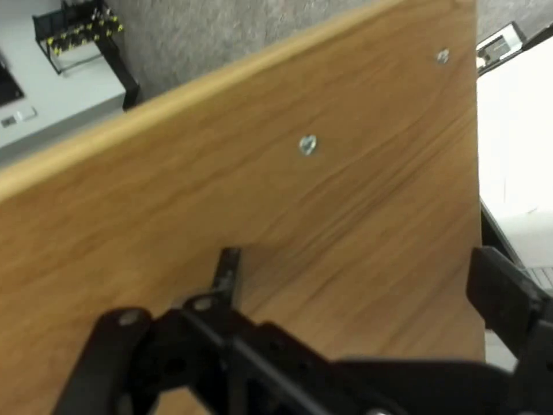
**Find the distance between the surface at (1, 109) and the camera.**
155.6in

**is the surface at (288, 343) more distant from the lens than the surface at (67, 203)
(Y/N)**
N

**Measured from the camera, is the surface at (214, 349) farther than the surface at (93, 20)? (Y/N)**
N

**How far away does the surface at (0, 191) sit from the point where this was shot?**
4.2in

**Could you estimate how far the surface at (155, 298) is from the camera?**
5.5in

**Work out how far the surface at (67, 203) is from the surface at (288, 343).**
2.8in

